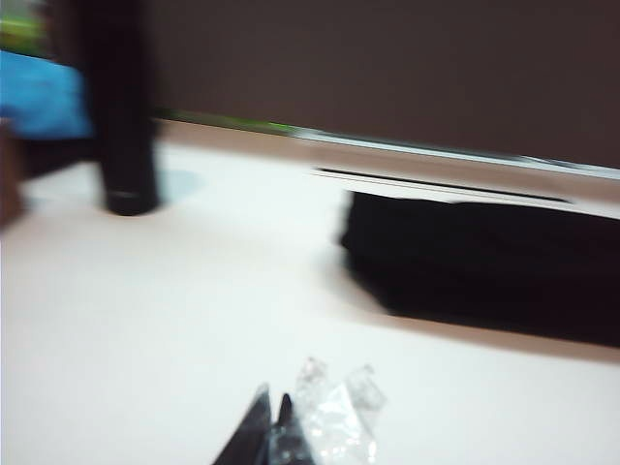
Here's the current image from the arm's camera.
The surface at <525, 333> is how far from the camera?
about 0.368m
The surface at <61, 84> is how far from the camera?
about 0.541m
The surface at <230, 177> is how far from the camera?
about 0.570m
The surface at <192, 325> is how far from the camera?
about 0.329m
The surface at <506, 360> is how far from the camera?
about 0.338m
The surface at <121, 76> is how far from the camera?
about 0.391m
